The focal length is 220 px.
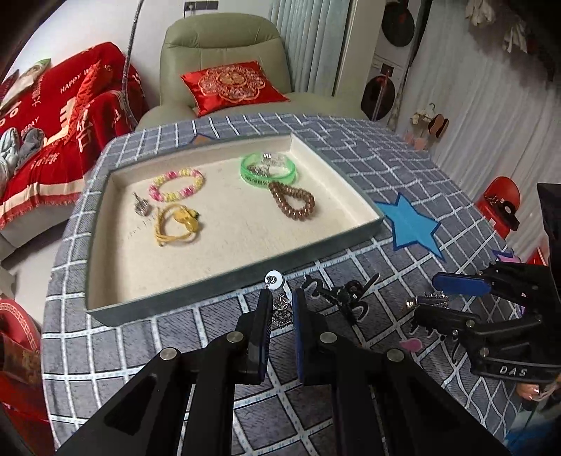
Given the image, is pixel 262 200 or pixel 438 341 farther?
pixel 262 200

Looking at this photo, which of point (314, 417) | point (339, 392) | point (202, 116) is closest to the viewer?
point (339, 392)

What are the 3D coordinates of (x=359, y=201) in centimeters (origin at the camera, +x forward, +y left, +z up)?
(23.6, -8.8, 4.4)

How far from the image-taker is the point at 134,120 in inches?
23.82

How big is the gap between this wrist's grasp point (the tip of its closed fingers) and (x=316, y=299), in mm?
60

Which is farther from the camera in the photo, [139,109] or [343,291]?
[139,109]

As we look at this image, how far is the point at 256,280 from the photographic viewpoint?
179 millimetres

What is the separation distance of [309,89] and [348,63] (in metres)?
0.310

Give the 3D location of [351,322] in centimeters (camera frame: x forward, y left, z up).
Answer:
(16.8, -5.8, -7.0)

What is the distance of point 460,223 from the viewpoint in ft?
0.954

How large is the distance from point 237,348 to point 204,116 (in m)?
0.897

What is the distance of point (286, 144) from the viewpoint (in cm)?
32.9

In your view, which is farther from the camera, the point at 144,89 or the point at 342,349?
the point at 144,89

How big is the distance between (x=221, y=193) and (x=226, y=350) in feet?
0.688

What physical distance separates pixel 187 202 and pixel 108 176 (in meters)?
0.132

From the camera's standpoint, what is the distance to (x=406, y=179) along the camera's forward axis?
34.1cm

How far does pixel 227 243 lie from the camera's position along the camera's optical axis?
0.662 feet

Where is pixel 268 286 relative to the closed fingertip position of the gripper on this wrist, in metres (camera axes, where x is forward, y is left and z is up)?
(0.002, 0.009, 0.006)

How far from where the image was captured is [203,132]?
372 millimetres

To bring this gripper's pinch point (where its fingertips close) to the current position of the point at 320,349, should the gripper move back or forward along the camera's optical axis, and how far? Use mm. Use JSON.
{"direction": "back", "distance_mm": 58}

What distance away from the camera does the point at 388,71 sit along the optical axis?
1.317 m

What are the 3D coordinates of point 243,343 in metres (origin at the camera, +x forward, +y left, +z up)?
(0.074, 0.015, -0.039)

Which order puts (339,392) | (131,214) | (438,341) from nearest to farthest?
1. (339,392)
2. (438,341)
3. (131,214)

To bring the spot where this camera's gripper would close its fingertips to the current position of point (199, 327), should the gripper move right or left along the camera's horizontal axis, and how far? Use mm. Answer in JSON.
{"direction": "left", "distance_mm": 65}

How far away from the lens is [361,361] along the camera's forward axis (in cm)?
6.2

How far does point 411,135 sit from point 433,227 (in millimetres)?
2286

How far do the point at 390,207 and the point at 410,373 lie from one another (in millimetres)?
269
